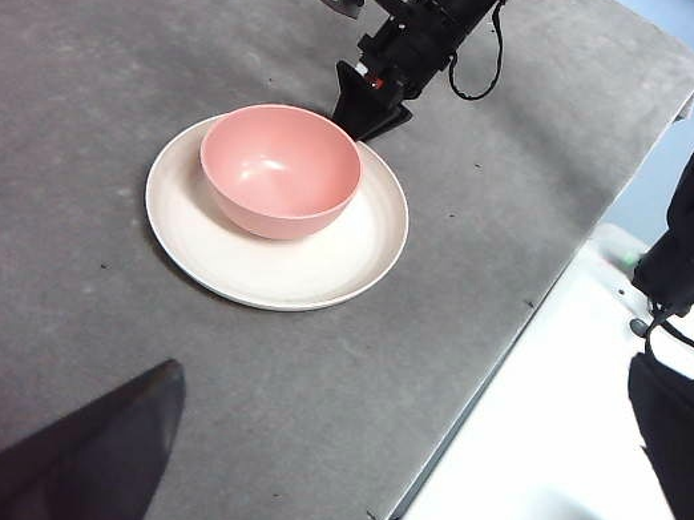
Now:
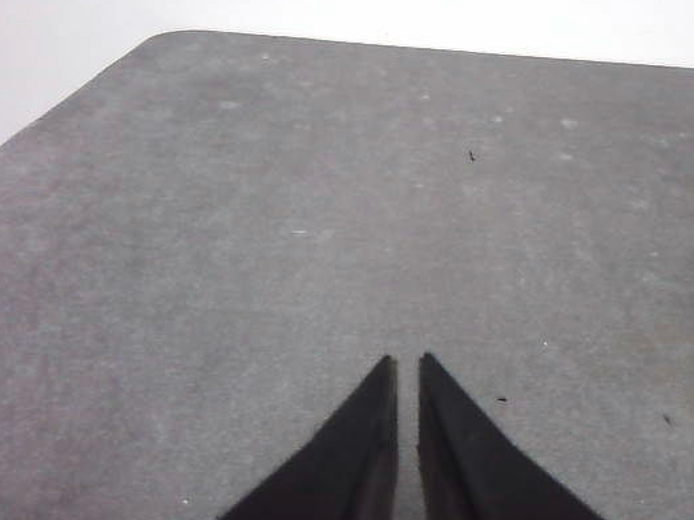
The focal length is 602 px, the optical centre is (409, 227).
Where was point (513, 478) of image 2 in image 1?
on the gripper
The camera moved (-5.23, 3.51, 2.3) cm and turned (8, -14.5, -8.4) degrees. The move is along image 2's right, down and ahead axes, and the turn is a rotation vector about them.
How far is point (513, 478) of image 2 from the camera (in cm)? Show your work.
In image 1: it moves with the camera, so can't triangulate
Depth ≈ 7.8 cm
